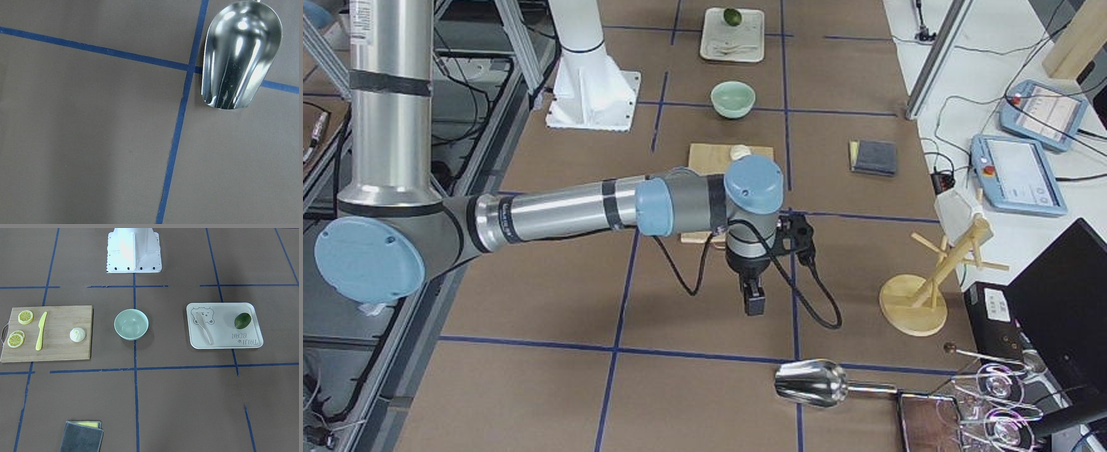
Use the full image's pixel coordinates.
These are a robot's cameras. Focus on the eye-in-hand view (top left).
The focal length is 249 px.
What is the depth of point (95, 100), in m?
0.371
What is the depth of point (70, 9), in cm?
37.3
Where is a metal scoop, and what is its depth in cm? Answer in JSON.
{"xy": [239, 57], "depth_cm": 33.7}
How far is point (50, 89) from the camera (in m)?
0.371
